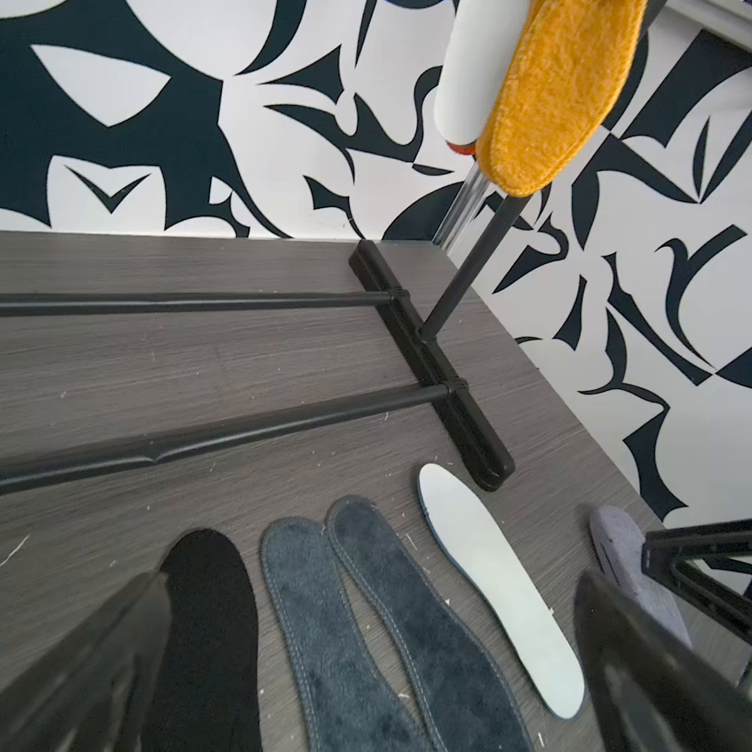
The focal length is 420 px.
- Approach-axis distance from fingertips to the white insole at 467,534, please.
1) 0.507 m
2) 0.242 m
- 2
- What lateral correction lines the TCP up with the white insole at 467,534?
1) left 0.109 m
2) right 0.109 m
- 2
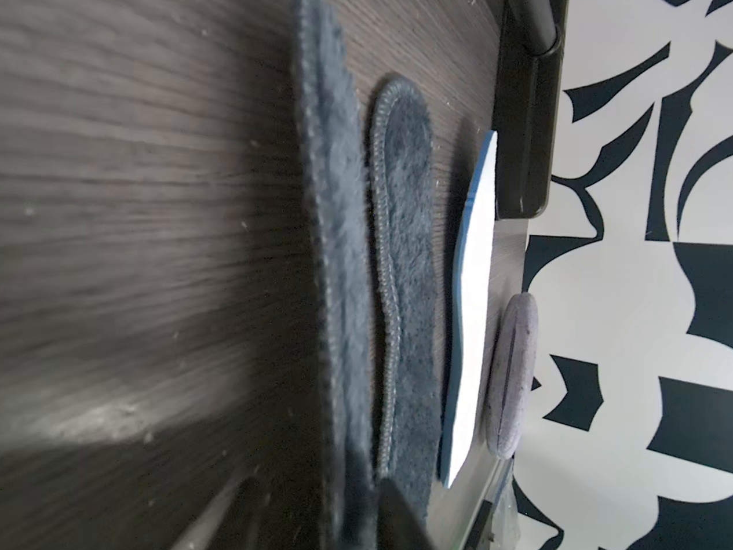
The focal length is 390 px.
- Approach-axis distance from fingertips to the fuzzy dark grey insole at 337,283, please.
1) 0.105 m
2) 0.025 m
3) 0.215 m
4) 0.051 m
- 2
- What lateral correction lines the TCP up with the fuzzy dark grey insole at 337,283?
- Right 0.007 m
